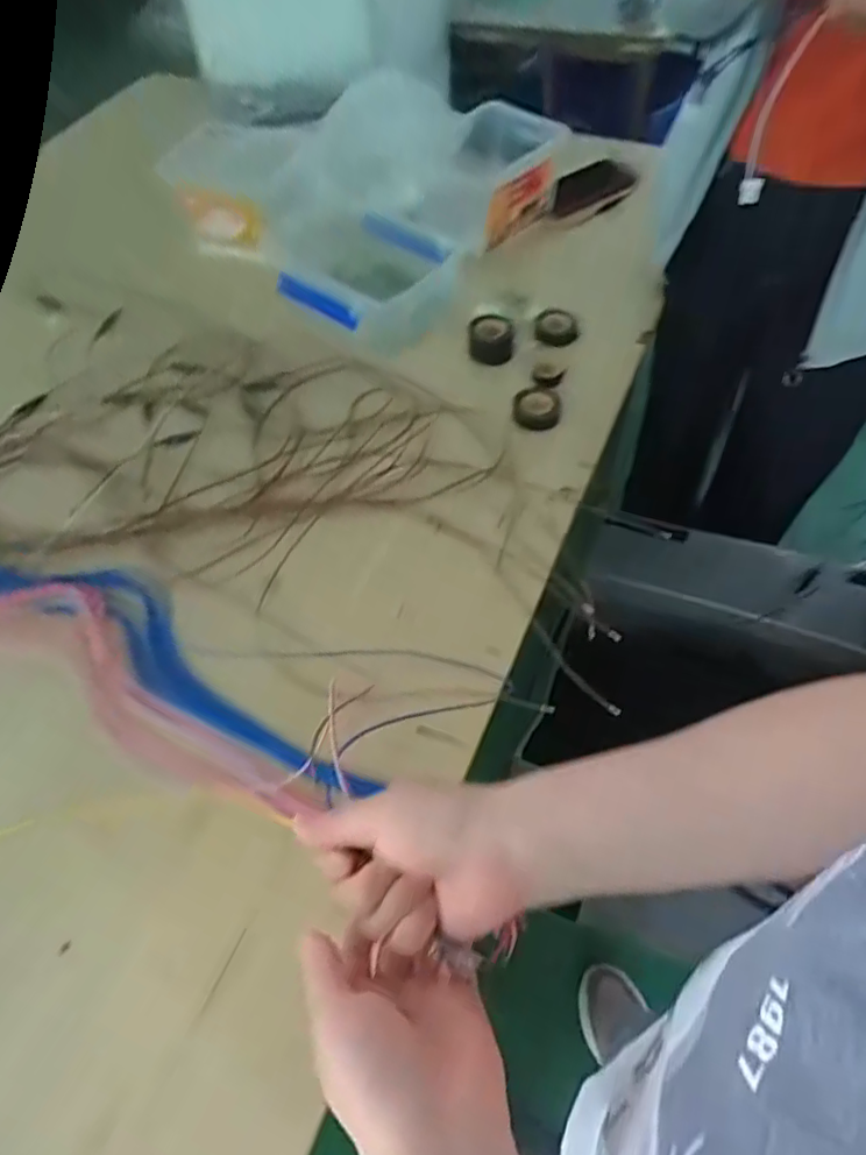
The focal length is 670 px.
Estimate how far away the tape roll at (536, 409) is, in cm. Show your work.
Endpoints: (511, 409), (561, 409)
Actual size ≈ 6.0 cm
Size in the image = 561 - 511 = 50 px
Depth = focal length · actual size / size in the image = 670 · 6.0 / 50 = 80.4 cm
